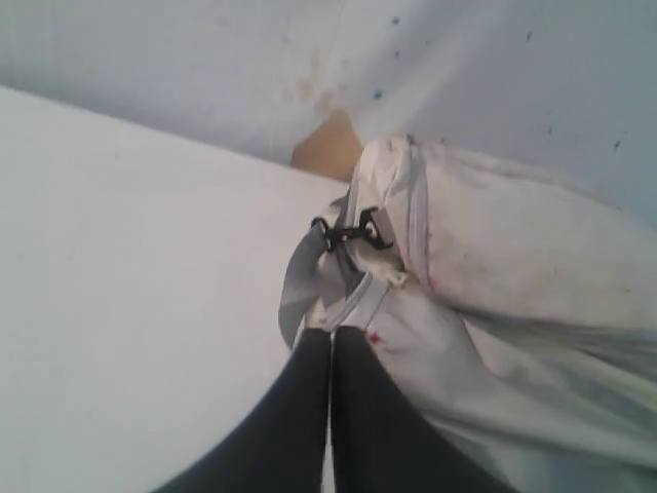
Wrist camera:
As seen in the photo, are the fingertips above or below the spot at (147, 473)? above
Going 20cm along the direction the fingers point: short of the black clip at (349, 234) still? yes
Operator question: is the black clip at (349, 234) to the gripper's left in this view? no
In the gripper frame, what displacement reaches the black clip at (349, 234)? 2.2cm to the right, 13.6cm down, 41.9cm forward
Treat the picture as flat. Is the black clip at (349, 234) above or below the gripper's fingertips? above
